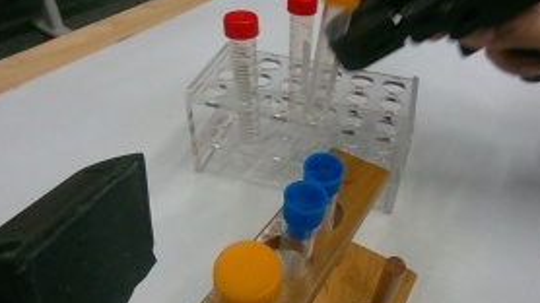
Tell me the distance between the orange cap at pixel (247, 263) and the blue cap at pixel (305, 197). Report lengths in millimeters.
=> About 37 millimeters
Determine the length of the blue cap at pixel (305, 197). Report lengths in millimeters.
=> About 21 millimeters
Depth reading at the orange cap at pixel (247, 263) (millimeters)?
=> About 127 millimeters
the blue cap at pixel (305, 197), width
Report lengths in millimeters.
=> About 14 millimeters
